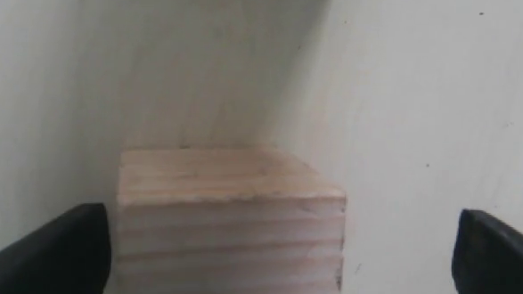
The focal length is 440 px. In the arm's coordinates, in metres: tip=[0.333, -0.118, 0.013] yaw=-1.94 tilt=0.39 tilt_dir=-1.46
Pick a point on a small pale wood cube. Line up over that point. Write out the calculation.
Small pale wood cube: pixel (232, 232)
Spot straight below the gripper: (289, 238)
Offset right in the image: about -0.020 m
Offset up in the image: about 0.014 m
Image right, in the arm's axes = (cos(yaw), sin(yaw)) = (cos(-1.94), sin(-1.94)) = (-0.361, -0.933)
Image up, in the arm's axes = (-sin(yaw), cos(yaw)) = (0.933, -0.361)
Move = offset right * image right + offset up * image up = -0.020 * (-0.361, -0.933) + 0.014 * (0.933, -0.361) = (0.020, 0.014) m
New position = tip + move = (0.333, -0.118) + (0.020, 0.014) = (0.353, -0.104) m
Distance to move = sqrt(0.020^2 + 0.014^2) = 0.024 m
Lined up before the move (within 0.02 m)? 0.024 >= 0.02, so no
